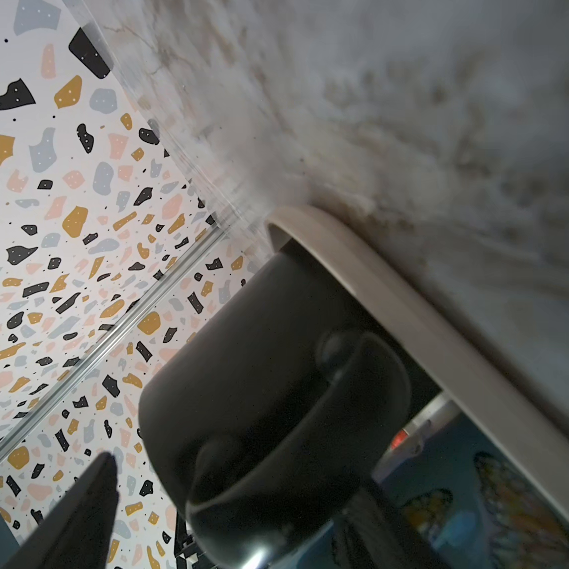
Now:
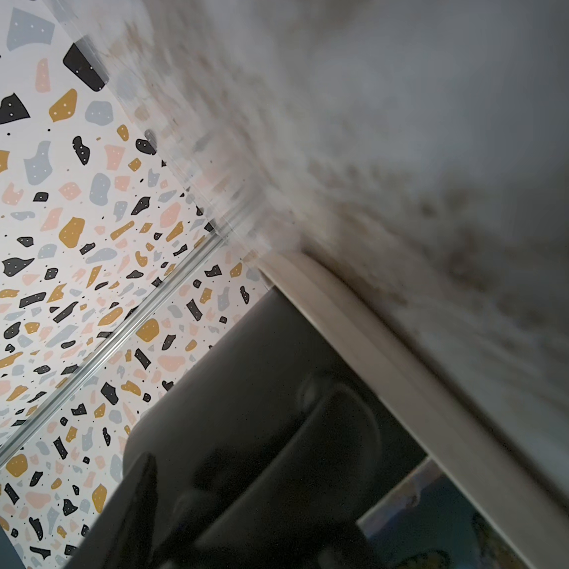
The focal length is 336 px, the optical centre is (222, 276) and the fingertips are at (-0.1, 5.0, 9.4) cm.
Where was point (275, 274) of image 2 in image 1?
[288, 224]
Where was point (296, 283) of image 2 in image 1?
[309, 231]
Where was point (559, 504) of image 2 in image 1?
[557, 426]
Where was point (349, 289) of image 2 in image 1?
[358, 235]
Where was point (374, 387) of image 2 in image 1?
[394, 332]
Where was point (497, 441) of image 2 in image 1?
[498, 370]
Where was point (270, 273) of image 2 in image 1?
[282, 224]
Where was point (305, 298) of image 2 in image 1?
[319, 244]
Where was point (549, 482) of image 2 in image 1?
[548, 402]
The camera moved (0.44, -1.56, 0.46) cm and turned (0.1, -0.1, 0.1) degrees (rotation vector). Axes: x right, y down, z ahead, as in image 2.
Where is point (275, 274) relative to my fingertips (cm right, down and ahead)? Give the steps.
In image 1: (288, 224)
Lens distortion: small
With the camera's turn undone = (288, 224) rotated by (-0.1, 0.1, -0.1) degrees = (289, 224)
Disparity in y = 224 - 274 = -50 px
Pixels from centre = 224 - 276 = -52 px
Depth = (focal length * move down - pixels from centre * move ahead) / disparity = (336 * (-1.56) - (-52) * 0.46) / (-50) = (-524.16 - (-23.92)) / (-50) = -500.24 / (-50) = 10.0 cm
Right of the camera = (x - centre x) * depth / focal length = (275 - 222) * 10.0 / 336 = 1.6 cm
Down from the camera = (y - centre y) * depth / focal length = (274 - 276) * 10.0 / 336 = -0.1 cm
Offset = (right, down, depth) - fingertips = (1.6, -0.1, 10.0) - (-0.1, 5.0, 9.4) = (1.7, -5.1, 0.6) cm
Between the fingers? no
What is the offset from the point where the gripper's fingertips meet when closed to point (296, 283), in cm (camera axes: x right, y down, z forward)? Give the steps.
In image 1: (309, 231)
Lens distortion: small
With the camera's turn undone = (309, 231) rotated by (-0.1, 0.1, -0.1) degrees = (310, 231)
Disparity in y = 231 - 283 = -52 px
Pixels from centre = 231 - 276 = -45 px
Depth = (focal length * move down - pixels from centre * move ahead) / disparity = (336 * (-1.56) - (-45) * 0.46) / (-52) = (-524.16 - (-20.7)) / (-52) = -503.46 / (-52) = 9.7 cm
Right of the camera = (x - centre x) * depth / focal length = (296 - 222) * 9.7 / 336 = 2.1 cm
Down from the camera = (y - centre y) * depth / focal length = (283 - 276) * 9.7 / 336 = 0.2 cm
Offset = (right, down, depth) - fingertips = (2.1, 0.2, 9.7) - (-0.1, 5.0, 9.4) = (2.2, -4.8, 0.3) cm
Between the fingers? no
